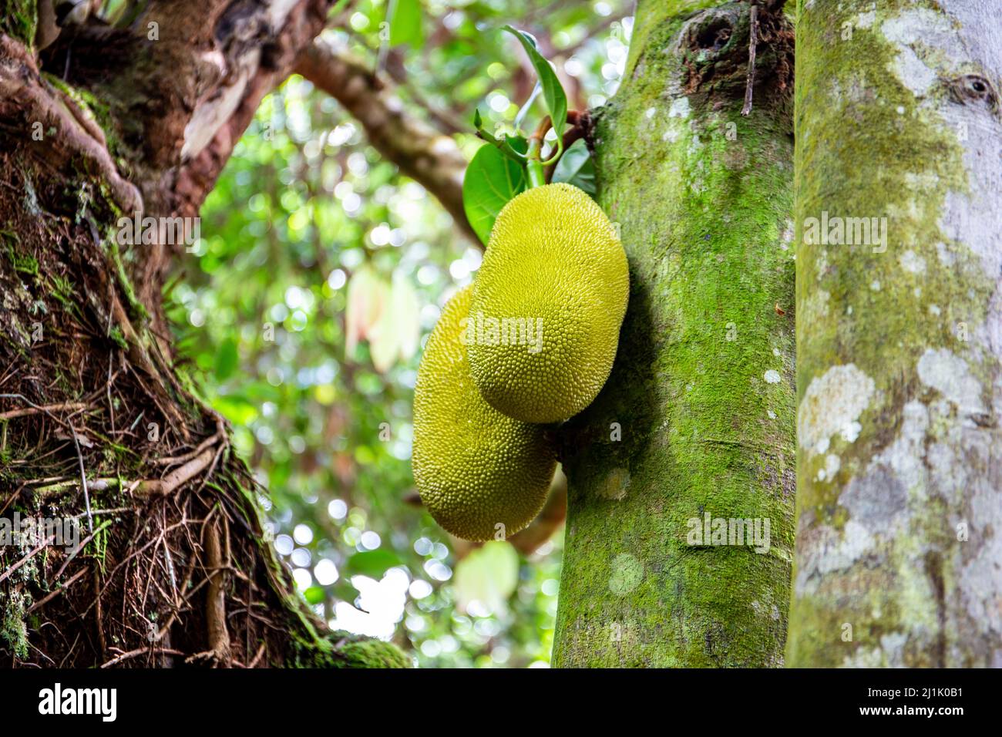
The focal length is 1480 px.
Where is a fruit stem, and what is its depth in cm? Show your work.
Location: (535, 156)
Edge pixels: (530, 189), (544, 117)
Size in the image = √((544 − 530)² + (189 − 117)²) = 73 px
Actual size ≈ 10.3 cm
Distance = focal length × actual size / size in the image = 1480 × 10.3 / 73 = 208.8 cm
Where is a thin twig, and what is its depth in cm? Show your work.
Location: (83, 481)
Edge pixels: (71, 423), (92, 533)
Size in the image = √((92 − 71)² + (533 − 423)²) = 112 px
Actual size ≈ 13.7 cm
Distance = focal length × actual size / size in the image = 1480 × 13.7 / 112 = 181.0 cm
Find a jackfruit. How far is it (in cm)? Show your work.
Location: (472, 443)
Edge pixels: (442, 311), (504, 536)
Size in the image = √((504 − 442)² + (536 − 311)²) = 233 px
Actual size ≈ 30.5 cm
Distance = focal length × actual size / size in the image = 1480 × 30.5 / 233 = 193.7 cm
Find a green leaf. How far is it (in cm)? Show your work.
Location: (547, 83)
Edge pixels: (511, 26), (562, 147)
Size in the image = √((562 − 511)² + (147 − 26)²) = 131 px
Actual size ≈ 18.3 cm
Distance = focal length × actual size / size in the image = 1480 × 18.3 / 131 = 206.7 cm
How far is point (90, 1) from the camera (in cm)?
231.8
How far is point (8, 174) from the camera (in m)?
1.99
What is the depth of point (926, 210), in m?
1.44
